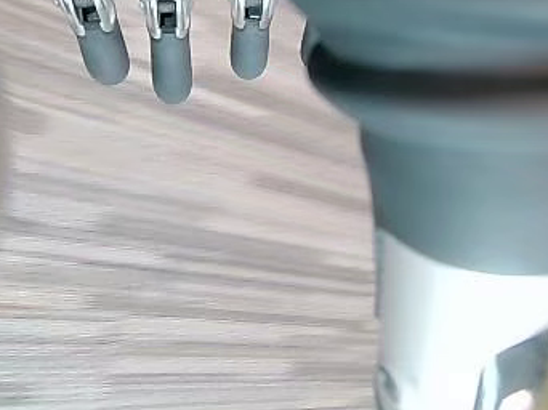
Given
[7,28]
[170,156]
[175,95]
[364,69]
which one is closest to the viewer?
[364,69]

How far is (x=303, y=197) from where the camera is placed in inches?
32.18

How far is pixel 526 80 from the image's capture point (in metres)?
0.05

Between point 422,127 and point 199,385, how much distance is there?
2.349 feet

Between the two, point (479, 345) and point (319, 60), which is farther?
point (479, 345)

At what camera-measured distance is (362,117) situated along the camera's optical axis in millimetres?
62

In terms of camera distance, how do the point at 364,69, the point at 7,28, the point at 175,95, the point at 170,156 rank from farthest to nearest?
the point at 170,156, the point at 7,28, the point at 175,95, the point at 364,69

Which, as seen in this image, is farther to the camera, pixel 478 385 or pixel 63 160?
pixel 63 160

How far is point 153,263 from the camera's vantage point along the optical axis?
2.115ft

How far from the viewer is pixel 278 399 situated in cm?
81.0

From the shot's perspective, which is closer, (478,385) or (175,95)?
(478,385)

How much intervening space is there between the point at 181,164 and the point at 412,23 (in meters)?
0.63

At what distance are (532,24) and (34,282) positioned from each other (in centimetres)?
59.2

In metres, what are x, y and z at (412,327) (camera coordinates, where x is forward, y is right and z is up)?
(0.088, 0.022, -0.020)

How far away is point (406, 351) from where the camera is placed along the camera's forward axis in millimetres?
93

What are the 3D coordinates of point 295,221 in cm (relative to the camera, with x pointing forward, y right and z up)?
(81.0, 3.2, -2.4)

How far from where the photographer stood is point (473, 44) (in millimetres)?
50

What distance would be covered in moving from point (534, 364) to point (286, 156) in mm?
702

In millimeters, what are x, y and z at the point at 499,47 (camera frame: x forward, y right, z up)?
(49, 21, 16)

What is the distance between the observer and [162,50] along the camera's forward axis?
6.41 inches

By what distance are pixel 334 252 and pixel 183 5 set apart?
2.459 ft

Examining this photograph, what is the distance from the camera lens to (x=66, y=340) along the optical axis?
57.6 cm

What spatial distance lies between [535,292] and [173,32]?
0.13 m
